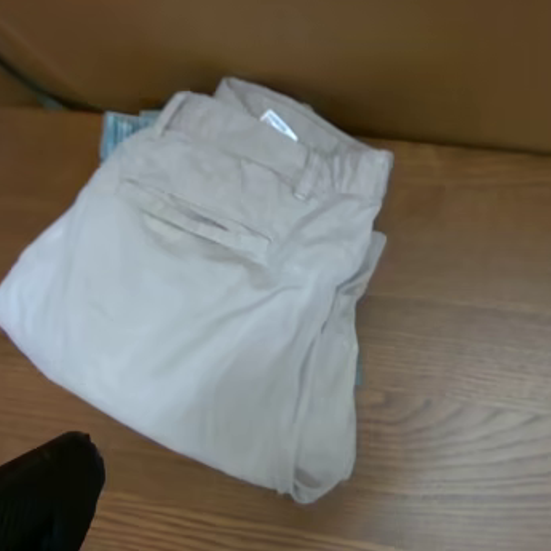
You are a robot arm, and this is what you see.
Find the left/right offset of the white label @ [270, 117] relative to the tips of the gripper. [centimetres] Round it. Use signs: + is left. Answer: 7
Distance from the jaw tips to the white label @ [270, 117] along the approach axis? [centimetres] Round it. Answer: 40
